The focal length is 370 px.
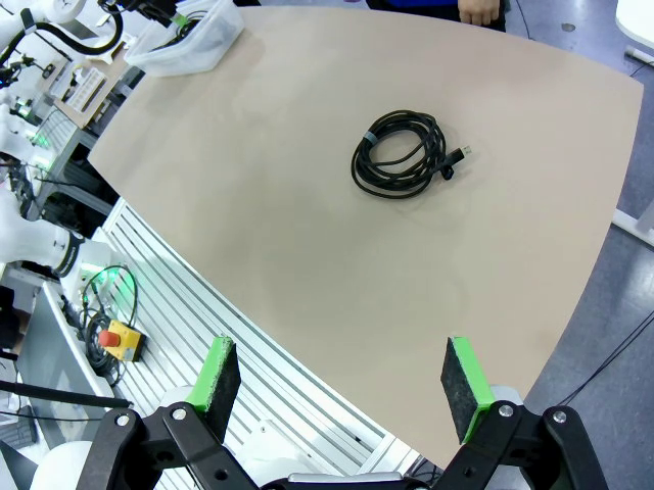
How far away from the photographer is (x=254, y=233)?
0.551m

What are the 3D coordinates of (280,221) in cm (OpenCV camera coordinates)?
(-7.0, -4.6, 53.8)

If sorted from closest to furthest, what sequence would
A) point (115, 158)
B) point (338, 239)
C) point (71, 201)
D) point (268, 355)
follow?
1. point (338, 239)
2. point (268, 355)
3. point (115, 158)
4. point (71, 201)

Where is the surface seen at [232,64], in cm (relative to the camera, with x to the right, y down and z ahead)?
(-21.8, -42.9, 74.9)

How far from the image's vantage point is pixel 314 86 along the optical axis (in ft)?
2.002

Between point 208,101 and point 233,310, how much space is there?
0.451m

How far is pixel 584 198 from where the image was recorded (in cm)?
37.2

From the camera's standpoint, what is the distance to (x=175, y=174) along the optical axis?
68.8cm

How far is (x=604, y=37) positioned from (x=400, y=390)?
6.949 ft

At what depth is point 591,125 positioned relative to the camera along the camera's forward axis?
0.391 metres

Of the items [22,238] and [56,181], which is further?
[56,181]

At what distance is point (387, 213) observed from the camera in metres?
0.472

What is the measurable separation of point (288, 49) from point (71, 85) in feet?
6.330

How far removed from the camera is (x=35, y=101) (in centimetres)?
184.8

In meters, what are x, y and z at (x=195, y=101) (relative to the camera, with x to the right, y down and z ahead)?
(-0.301, -0.343, 0.754)

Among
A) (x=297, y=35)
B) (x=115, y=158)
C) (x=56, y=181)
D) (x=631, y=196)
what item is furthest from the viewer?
(x=56, y=181)

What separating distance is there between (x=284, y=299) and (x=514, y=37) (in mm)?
557

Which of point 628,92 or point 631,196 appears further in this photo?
point 631,196

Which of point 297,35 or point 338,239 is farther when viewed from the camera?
point 297,35

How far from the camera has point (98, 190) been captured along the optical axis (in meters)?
2.073

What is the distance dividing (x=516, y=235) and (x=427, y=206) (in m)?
0.118

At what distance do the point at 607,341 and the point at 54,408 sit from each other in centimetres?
178.3

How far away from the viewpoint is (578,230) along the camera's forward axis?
0.365m
